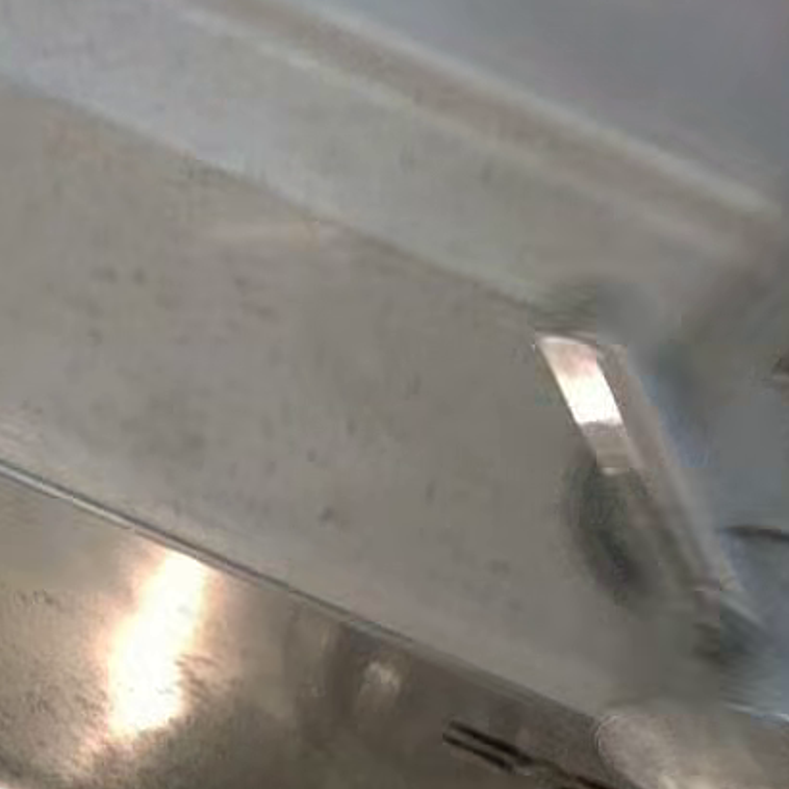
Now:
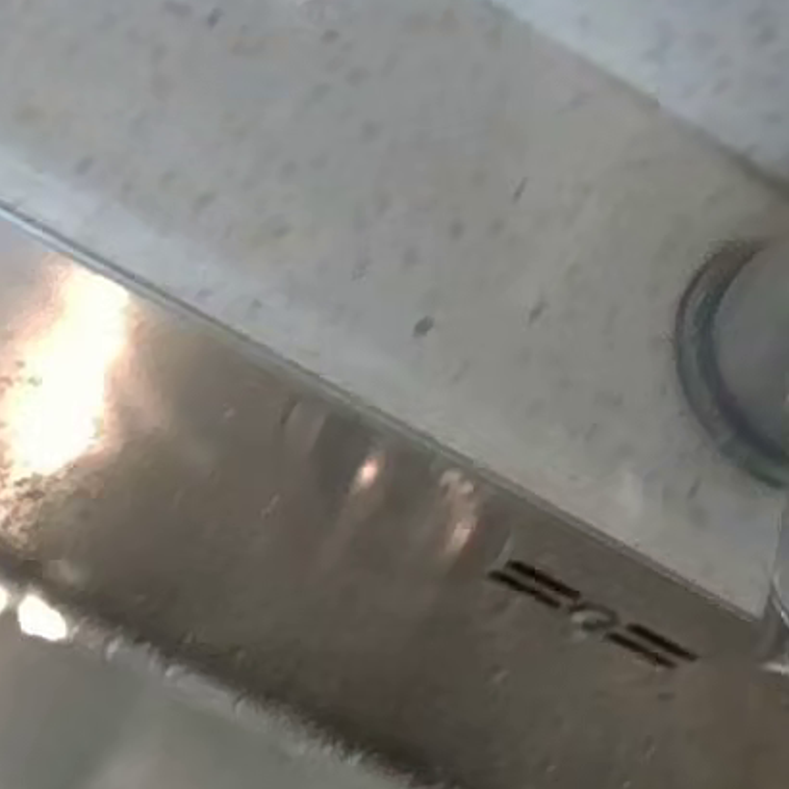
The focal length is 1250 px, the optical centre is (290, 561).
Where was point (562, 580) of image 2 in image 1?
[497, 736]
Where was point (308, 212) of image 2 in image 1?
[221, 426]
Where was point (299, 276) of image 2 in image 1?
[215, 479]
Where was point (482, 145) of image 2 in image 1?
[373, 358]
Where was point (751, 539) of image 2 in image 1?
[656, 677]
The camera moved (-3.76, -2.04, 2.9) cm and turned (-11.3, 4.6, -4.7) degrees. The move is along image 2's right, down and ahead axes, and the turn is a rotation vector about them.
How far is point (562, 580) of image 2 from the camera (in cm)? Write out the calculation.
In image 1: (497, 736)
Lens distortion: small
Corrected for the turn = (497, 736) rotated by (11.3, -4.6, 4.7) degrees = (389, 500)
Disparity in x = 389 - 562 = -173 px
Pixels from centre = 389 - 290 = 99 px
Depth = (focal length · move right - pixels from centre · move ahead) / disparity = (1250 · (-3.76) - 99 · 2.9) / (-173) = (-4700 - 287.1) / (-173) = -4987.1 / (-173) = 28.8 cm
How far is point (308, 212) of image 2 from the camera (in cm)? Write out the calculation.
In image 1: (221, 426)
Lens distortion: small
Corrected for the turn = (221, 426) rotated by (11.3, -4.6, 4.7) degrees = (137, 156)
Disparity in x = 137 - 308 = -171 px
Pixels from centre = 137 - 290 = -153 px
Depth = (focal length · move right - pixels from centre · move ahead) / disparity = (1250 · (-3.76) - (-153) · 2.9) / (-171) = (-4700 - (-443.7)) / (-171) = -4256.3 / (-171) = 24.9 cm
